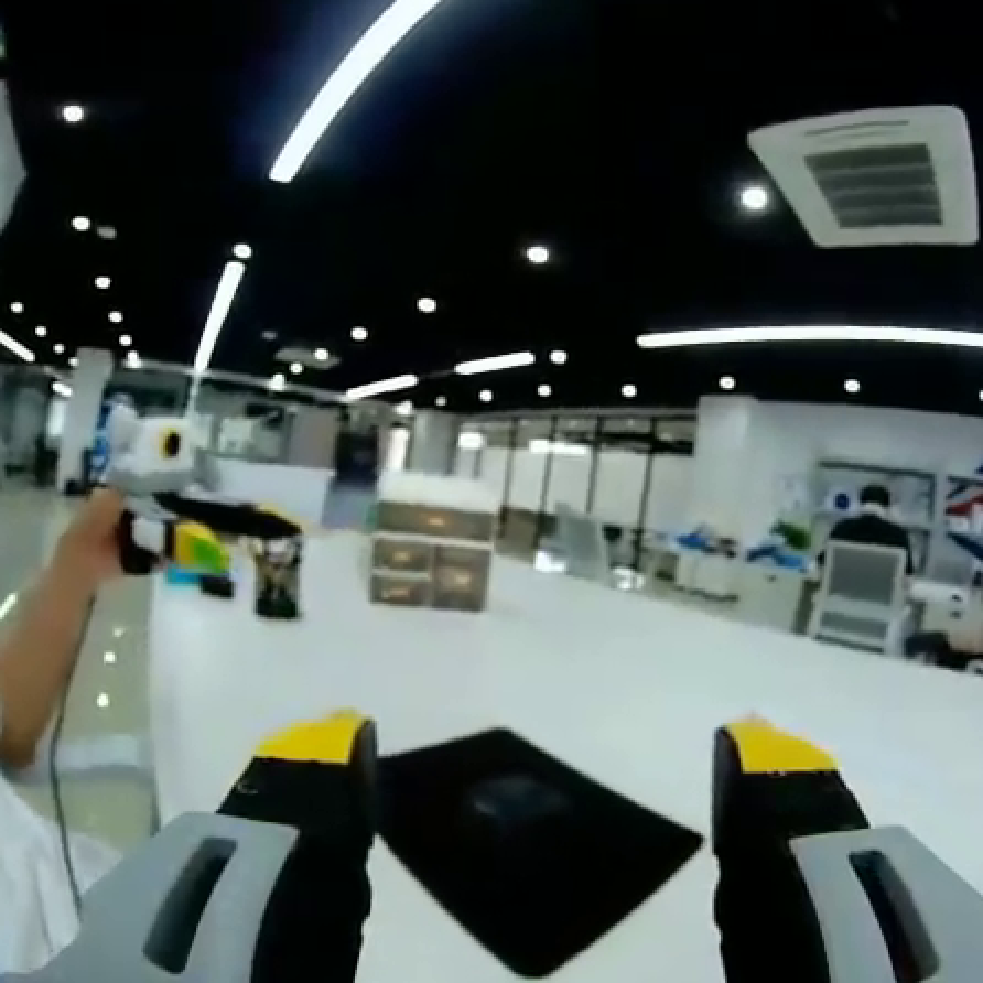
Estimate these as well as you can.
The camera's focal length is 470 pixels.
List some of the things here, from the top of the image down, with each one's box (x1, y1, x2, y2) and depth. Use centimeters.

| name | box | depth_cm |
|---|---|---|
| green potted plant | [771, 520, 811, 553] | 288.4 |
| white office chair | [807, 542, 908, 655] | 193.8 |
| black square mat | [379, 730, 703, 976] | 26.9 |

